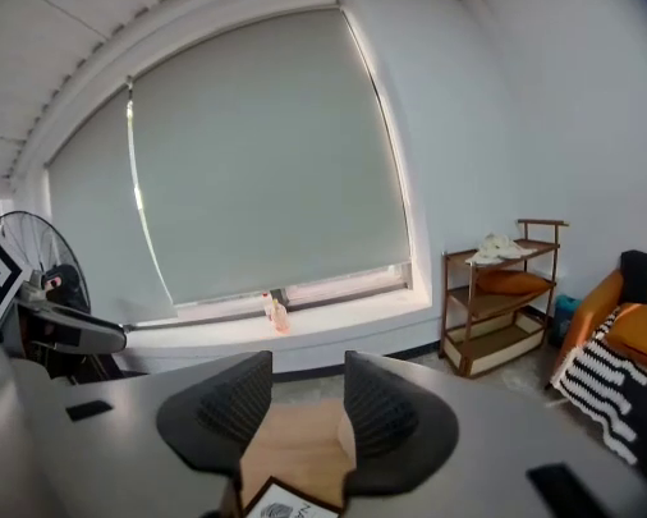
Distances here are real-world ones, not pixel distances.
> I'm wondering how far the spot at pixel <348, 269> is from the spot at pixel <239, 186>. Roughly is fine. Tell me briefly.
Around 0.9 meters.
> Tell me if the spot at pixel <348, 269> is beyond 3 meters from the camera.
nope
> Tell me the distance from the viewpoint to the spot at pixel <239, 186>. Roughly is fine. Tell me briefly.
Close to 1.2 meters.
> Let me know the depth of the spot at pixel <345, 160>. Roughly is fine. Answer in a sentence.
It's 1.2 meters away.
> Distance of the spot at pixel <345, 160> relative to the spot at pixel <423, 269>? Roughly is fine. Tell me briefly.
About 0.9 meters.
